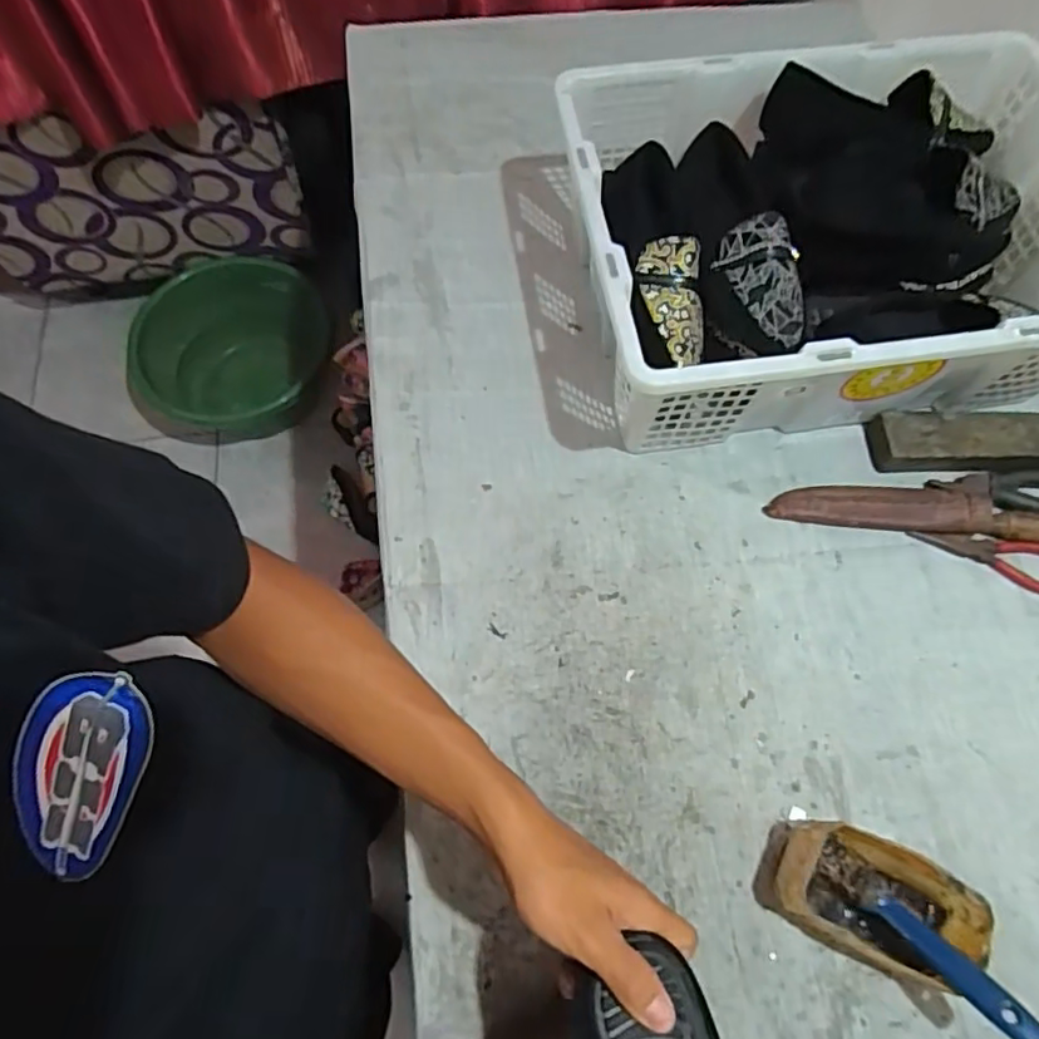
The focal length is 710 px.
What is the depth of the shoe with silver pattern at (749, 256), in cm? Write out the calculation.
Edges: (716, 121), (754, 358)
Real span ≈ 22.4 cm
Span in the image = √((754 − 716)² + (358 − 121)²) = 240 px
Distance = focal length × real span / span in the image = 710 × 22.4 / 240 = 66.3 cm
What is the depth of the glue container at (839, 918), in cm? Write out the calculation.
Edges: (766, 848), (990, 958)
Real span ≈ 18.0 cm
Span in the image = √((990 − 766)² + (958 − 848)²) = 250 px
Distance = focal length × real span / span in the image = 710 × 18.0 / 250 = 51.1 cm
